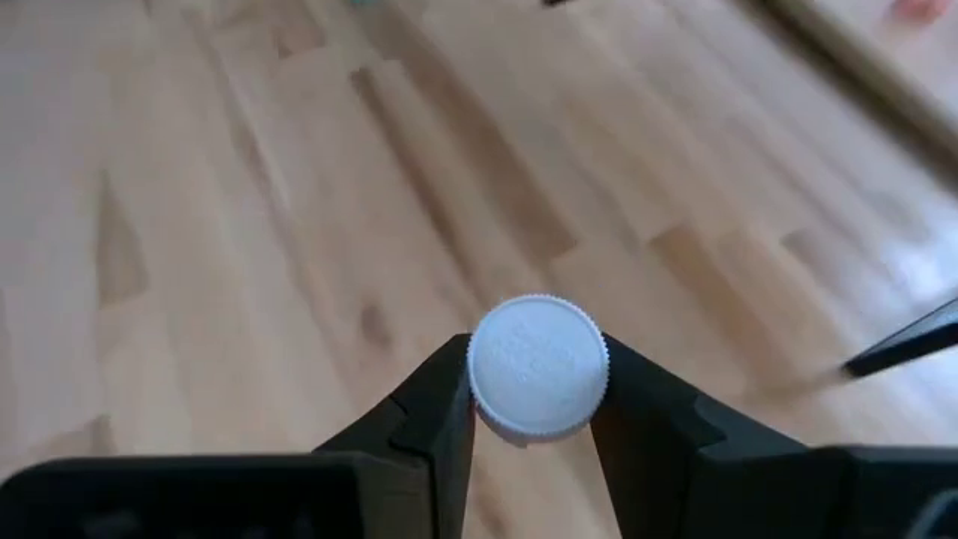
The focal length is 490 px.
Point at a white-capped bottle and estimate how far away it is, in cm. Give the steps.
Pixel: (538, 367)
Opposite edges: (528, 297), (549, 440)
Span in pixels = √((549 − 528)² + (440 − 297)²) = 145 px
Real span ≈ 2.7 cm
Depth = focal length × real span ÷ span in pixels = 490 × 2.7 ÷ 145 = 9.1 cm
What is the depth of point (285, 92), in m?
0.39
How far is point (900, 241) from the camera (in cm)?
36.3
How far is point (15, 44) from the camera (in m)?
0.40
